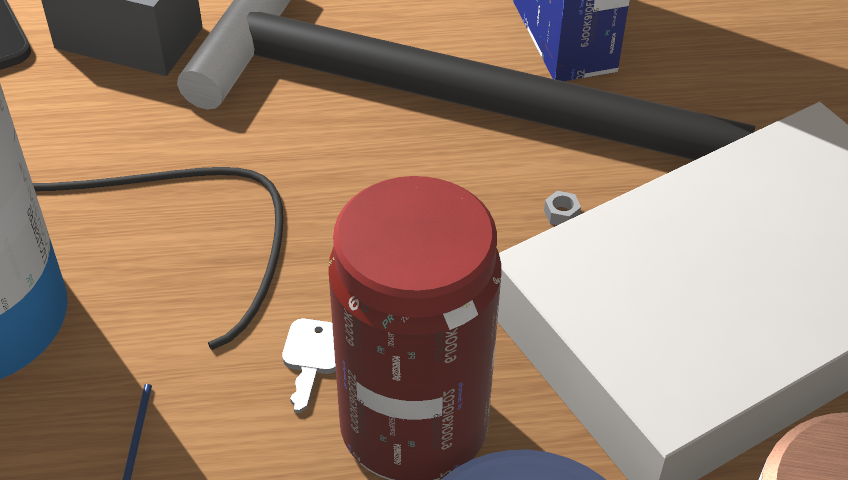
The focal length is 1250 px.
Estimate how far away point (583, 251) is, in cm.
57.2
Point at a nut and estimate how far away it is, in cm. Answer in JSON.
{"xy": [561, 202], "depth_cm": 64.3}
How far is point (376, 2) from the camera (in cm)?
75.6
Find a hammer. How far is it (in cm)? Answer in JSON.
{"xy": [442, 81], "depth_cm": 67.9}
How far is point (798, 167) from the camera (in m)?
0.609
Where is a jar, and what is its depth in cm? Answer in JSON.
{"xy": [414, 325], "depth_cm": 45.2}
